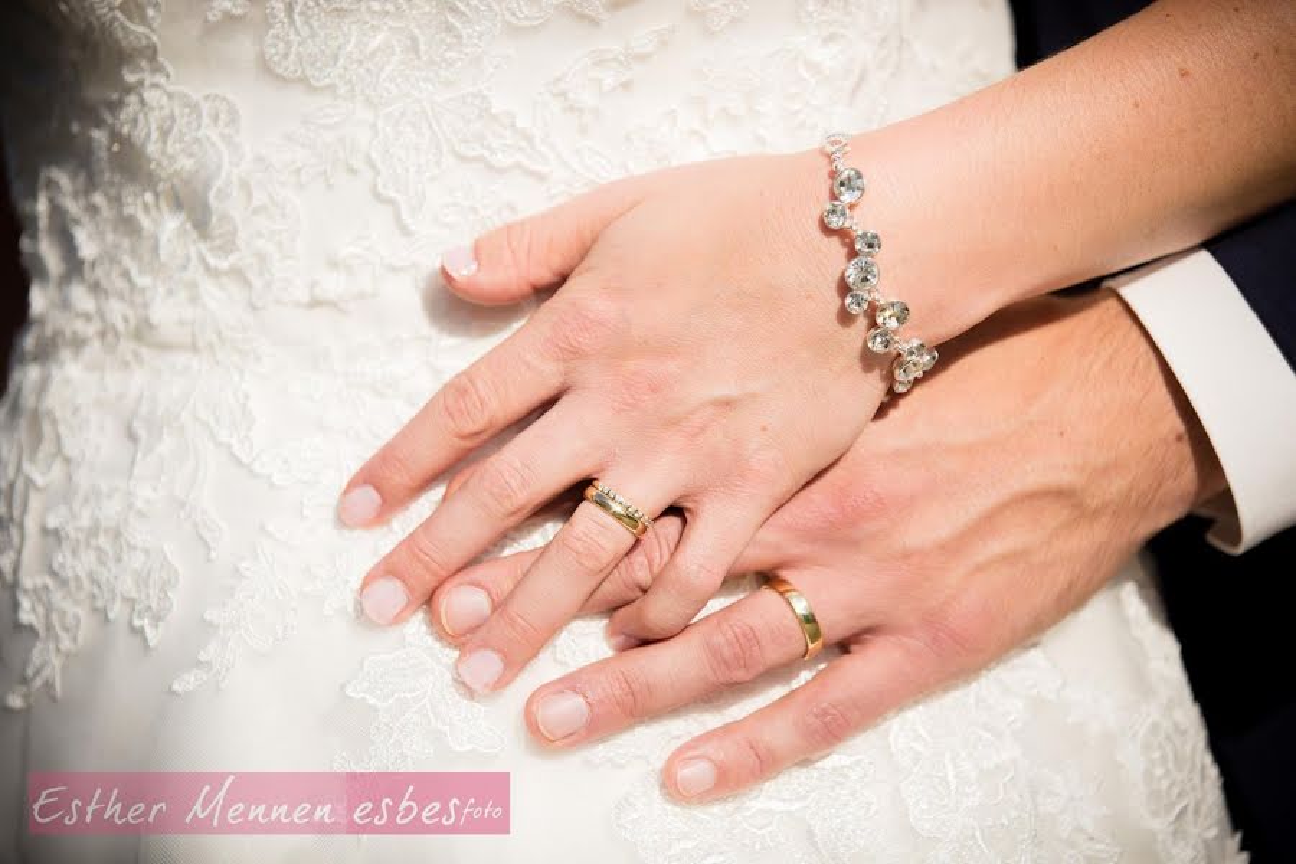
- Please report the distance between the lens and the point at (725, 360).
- Around 9.2 in.
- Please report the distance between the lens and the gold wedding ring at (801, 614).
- Around 9.4 in.
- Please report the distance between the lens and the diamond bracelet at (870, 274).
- Around 8.9 in.
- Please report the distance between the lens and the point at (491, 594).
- Around 9.5 in.
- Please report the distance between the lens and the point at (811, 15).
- Around 9.9 in.
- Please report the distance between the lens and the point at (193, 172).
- Around 9.8 in.
